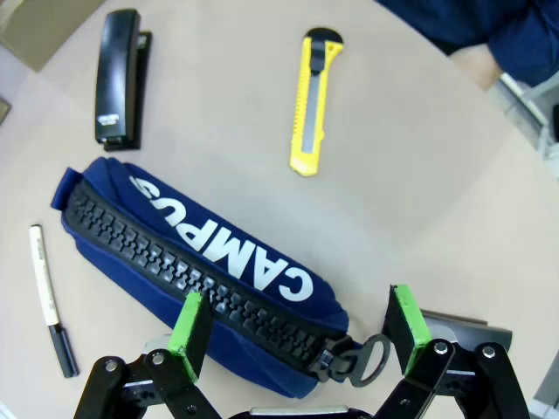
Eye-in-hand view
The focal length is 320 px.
I need to know: is the navy pouch near (201, 263) over 80 mm from the camera? True or false?
True
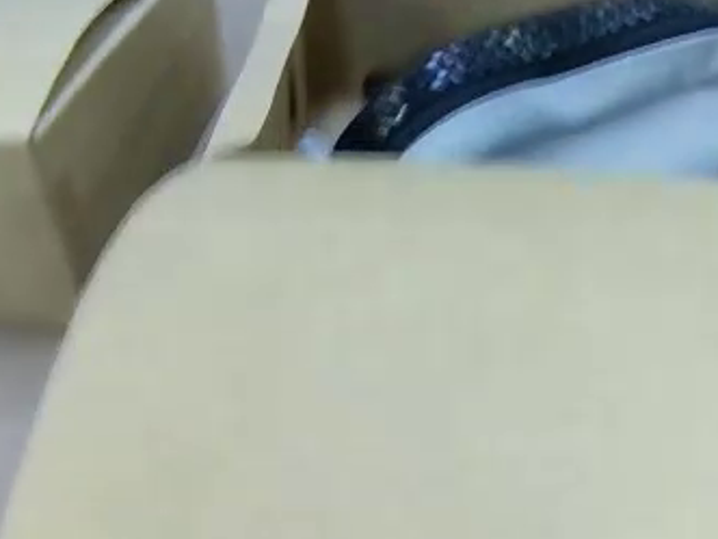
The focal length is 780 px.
I need to know: is pixel (496, 115) over 600 mm from the camera? True or false?
False
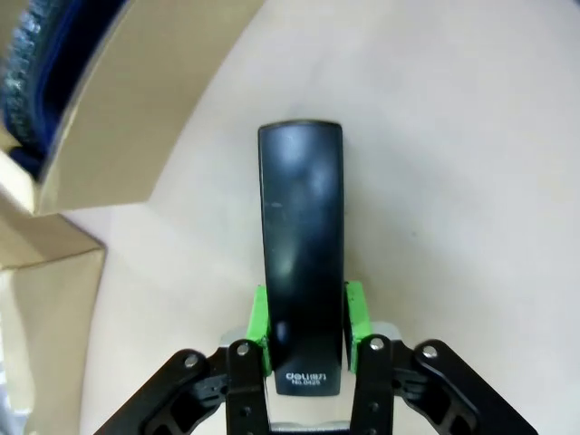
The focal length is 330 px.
I need to know: is the black stapler near (301, 208) over 54 mm from the camera? True or false?
True
